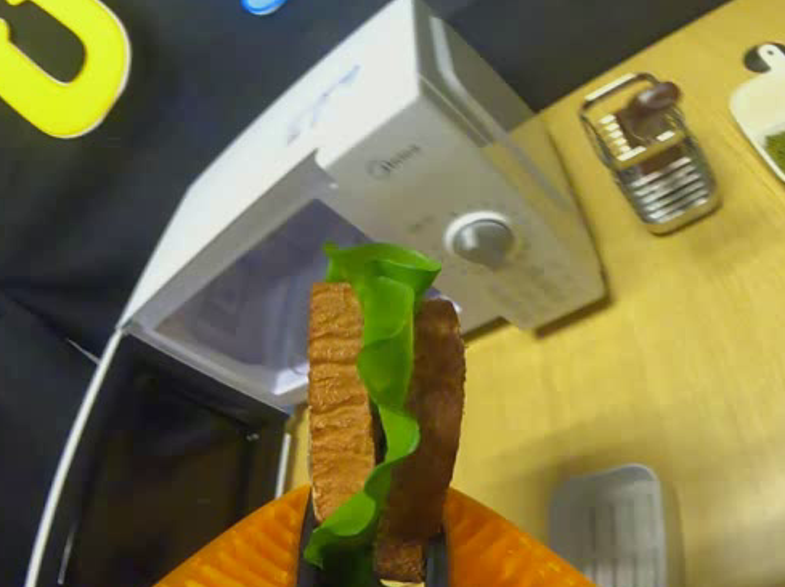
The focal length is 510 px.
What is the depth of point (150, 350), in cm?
49.1
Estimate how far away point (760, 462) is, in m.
0.211
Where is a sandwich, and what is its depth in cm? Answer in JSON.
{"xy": [382, 329], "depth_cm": 11.0}
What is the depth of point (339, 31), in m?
0.535
